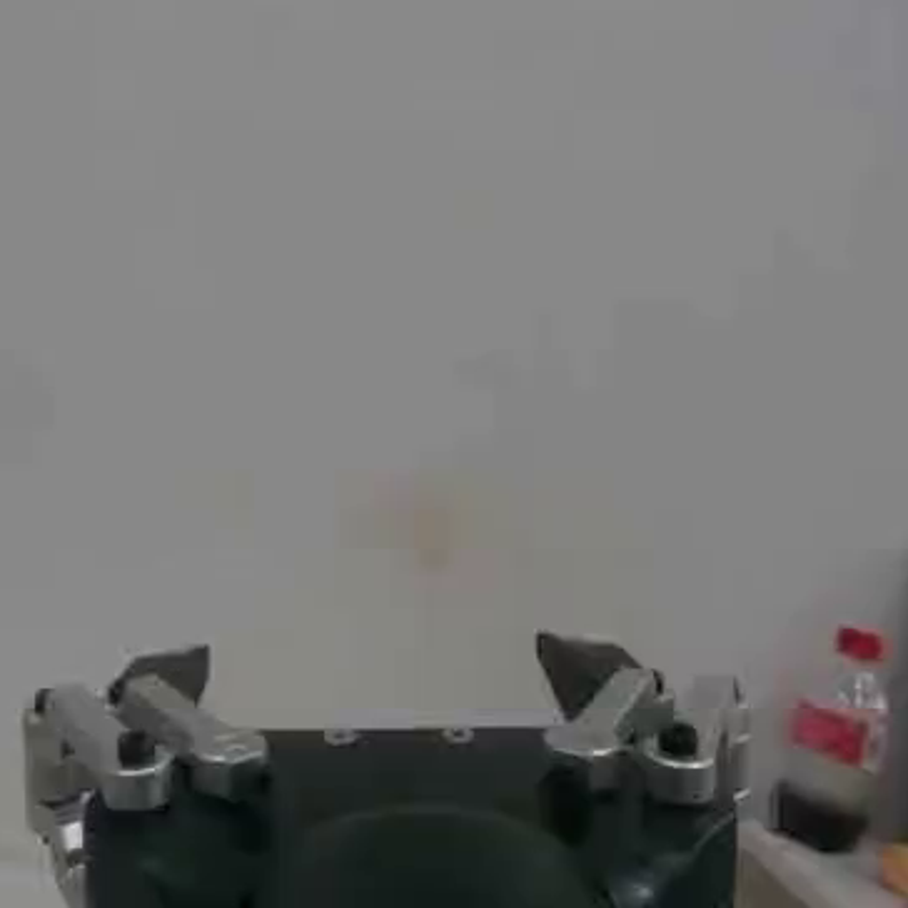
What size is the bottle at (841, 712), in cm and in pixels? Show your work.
Physical size ~ 16.5 cm
Edge pixels: (810, 844), (862, 628)
Size in the image = sqrt((862 - 810)**2 + (844 - 628)**2) = 222 px
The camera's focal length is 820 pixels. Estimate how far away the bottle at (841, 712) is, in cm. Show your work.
Depth = focal length * physical size / size in the image = 820 * 16.5 / 222 = 60.9 cm
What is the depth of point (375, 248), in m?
0.615
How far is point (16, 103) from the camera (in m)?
0.590
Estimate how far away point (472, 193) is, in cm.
62.0
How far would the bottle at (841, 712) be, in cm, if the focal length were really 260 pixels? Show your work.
Depth = focal length * physical size / size in the image = 260 * 16.5 / 222 = 19.3 cm
